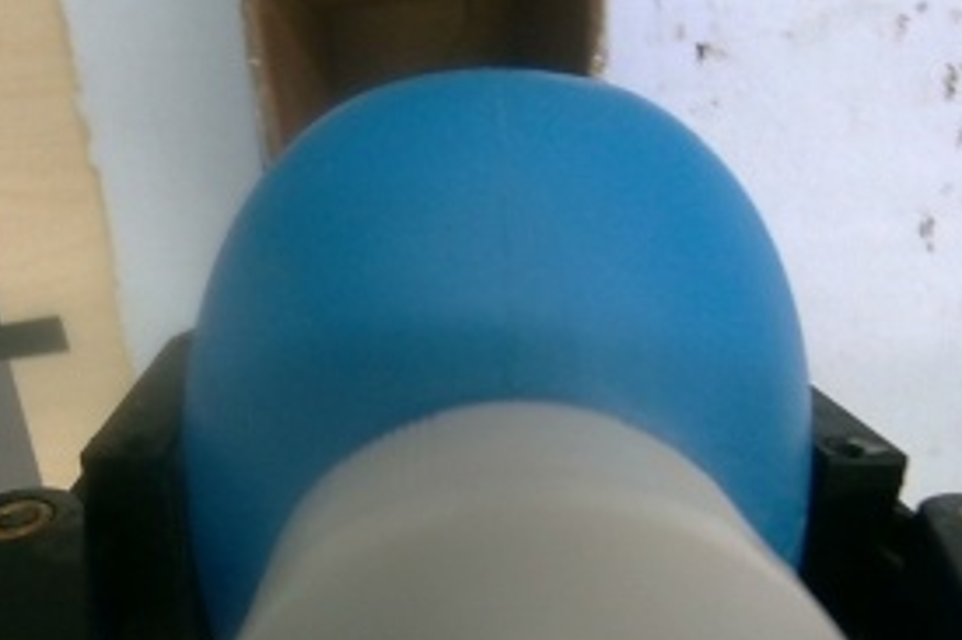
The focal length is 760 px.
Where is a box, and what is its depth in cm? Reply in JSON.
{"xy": [404, 22], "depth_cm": 35.6}
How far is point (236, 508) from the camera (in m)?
0.085
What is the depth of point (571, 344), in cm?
7.8
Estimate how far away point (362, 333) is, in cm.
7.9
